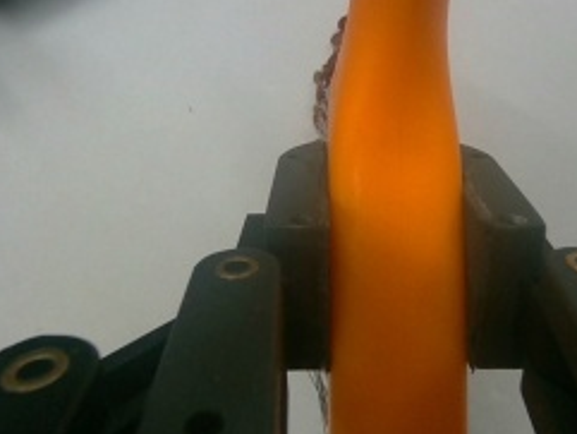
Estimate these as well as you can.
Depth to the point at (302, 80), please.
About 0.251 metres from the camera.
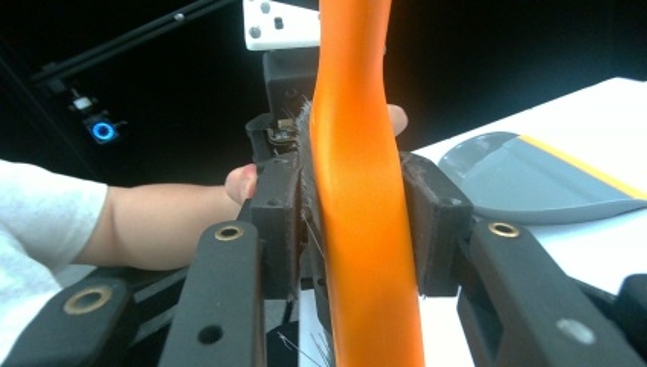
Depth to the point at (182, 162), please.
About 1.248 metres from the camera.
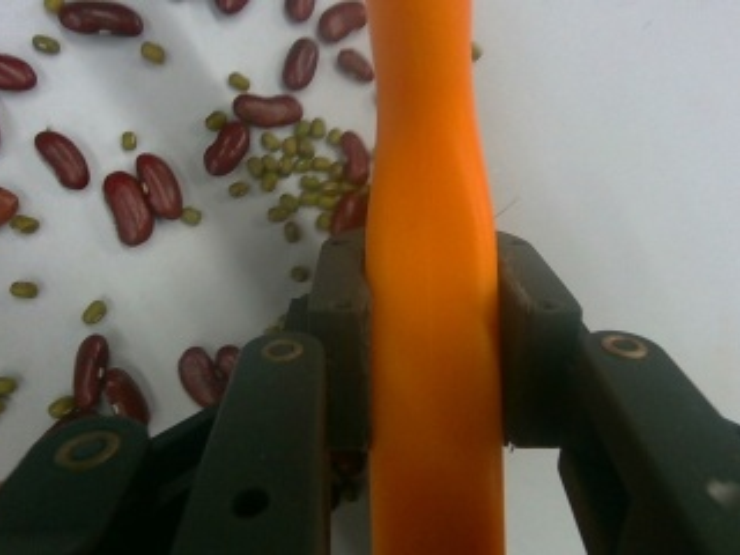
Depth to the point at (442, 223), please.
About 0.069 metres from the camera.
